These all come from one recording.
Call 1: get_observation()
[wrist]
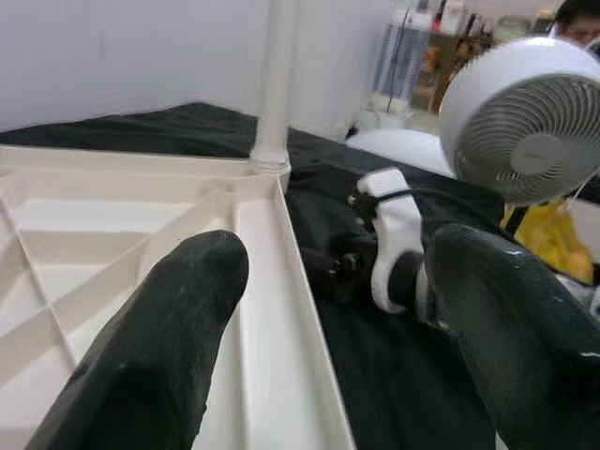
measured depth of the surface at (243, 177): 41.2 cm
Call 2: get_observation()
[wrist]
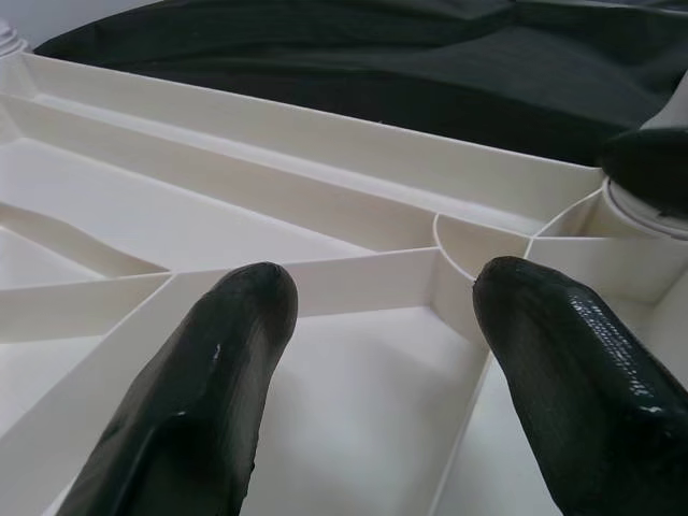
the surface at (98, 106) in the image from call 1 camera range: 53.2 cm
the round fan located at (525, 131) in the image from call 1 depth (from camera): 56.1 cm
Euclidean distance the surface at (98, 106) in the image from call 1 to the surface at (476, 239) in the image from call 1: 58.5 cm
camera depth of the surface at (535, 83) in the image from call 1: 50.6 cm
